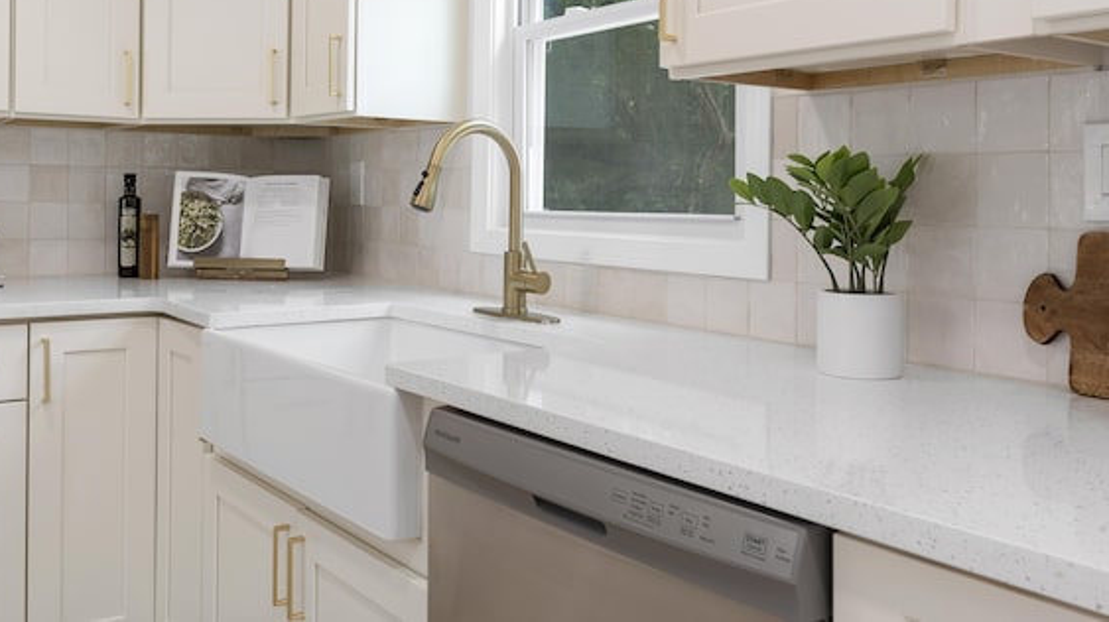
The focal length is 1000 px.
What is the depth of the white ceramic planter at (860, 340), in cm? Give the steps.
Opposite edges: (815, 335), (906, 335)
True size ≈ 12.6 cm
Size in the image = 906 - 815 = 91 px
Depth = focal length · true size / size in the image = 1000 · 12.6 / 91 = 138.5 cm
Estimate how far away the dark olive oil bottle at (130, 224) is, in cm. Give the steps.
Opposite edges: (129, 172), (129, 278)
True size ≈ 30.7 cm
Size in the image = 278 - 172 = 106 px
Depth = focal length · true size / size in the image = 1000 · 30.7 / 106 = 289.6 cm
